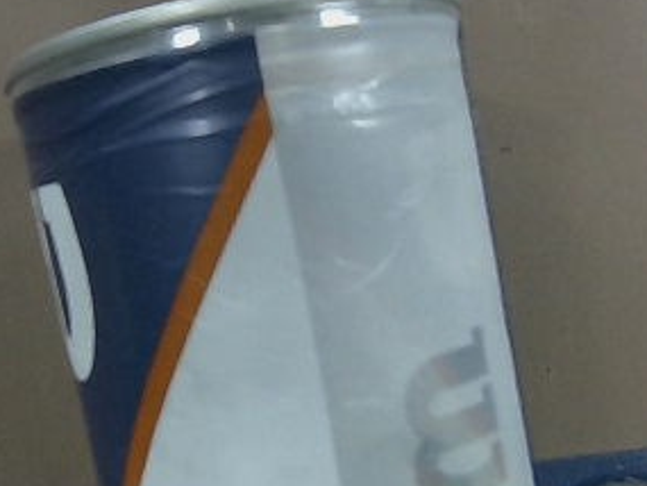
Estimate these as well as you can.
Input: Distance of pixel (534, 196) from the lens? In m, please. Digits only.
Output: 0.226
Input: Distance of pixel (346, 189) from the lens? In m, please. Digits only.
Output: 0.146
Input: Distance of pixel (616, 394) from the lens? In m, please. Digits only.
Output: 0.228
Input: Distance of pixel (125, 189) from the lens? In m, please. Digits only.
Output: 0.144
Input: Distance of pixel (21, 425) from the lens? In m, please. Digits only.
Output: 0.210
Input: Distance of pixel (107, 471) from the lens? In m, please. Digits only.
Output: 0.154
